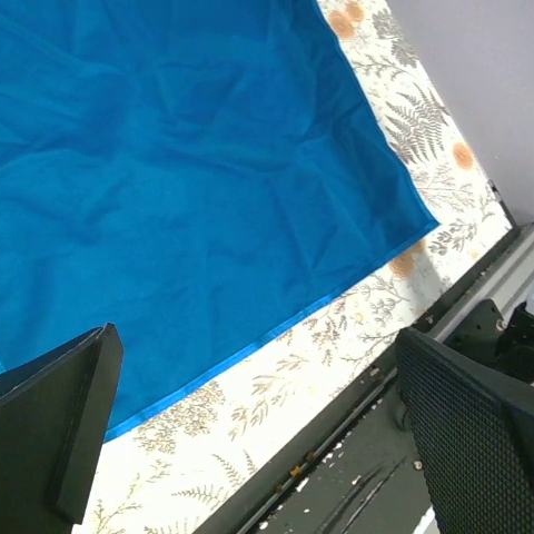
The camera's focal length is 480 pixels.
Operator: how far is the cloth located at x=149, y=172 away from the gripper tips
Use cm. Leave out the unit.
Robot: 30.2
